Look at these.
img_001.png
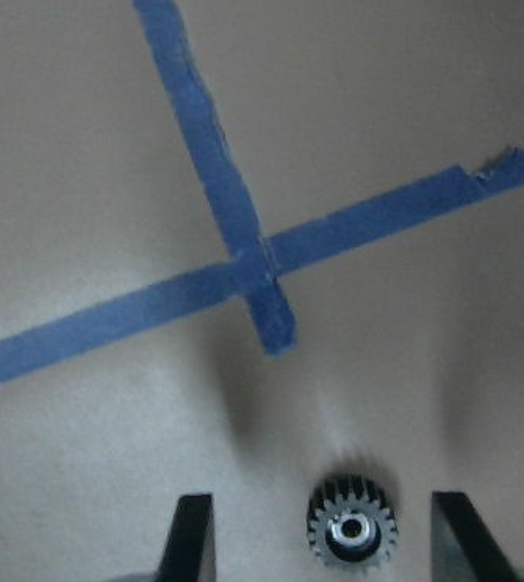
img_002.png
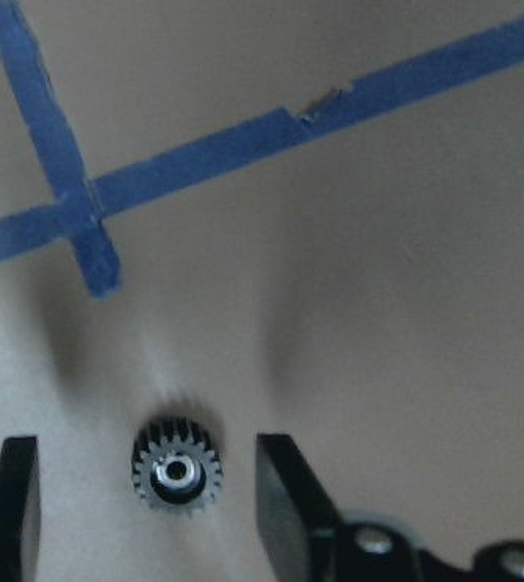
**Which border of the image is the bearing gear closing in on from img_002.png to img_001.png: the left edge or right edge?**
right edge

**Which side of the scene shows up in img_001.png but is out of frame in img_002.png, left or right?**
left

